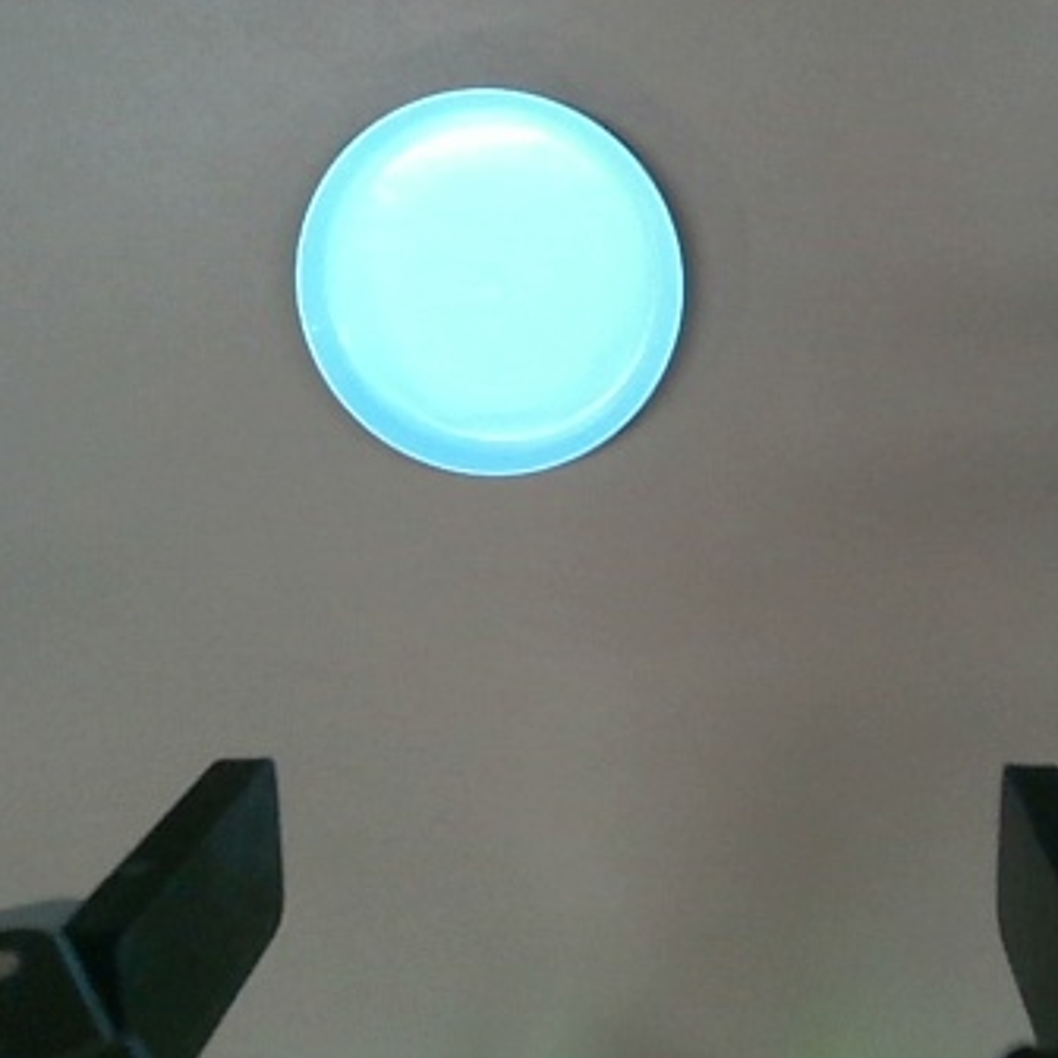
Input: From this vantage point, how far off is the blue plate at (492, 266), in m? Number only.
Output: 0.596
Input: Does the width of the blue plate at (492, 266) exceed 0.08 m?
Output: Yes
